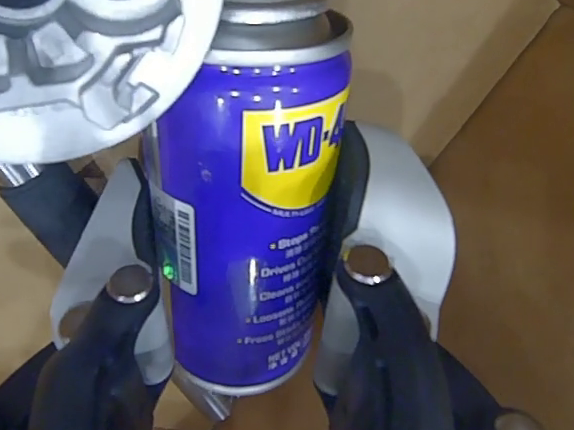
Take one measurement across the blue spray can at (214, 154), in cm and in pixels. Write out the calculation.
Actual size ≈ 4.1 cm
Edge pixels: (143, 143), (336, 173)
Size in the image = √((336 - 143)² + (173 - 143)²) = 195 px
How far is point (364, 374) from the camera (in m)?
0.08
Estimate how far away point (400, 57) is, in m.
0.14
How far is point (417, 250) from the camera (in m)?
0.09
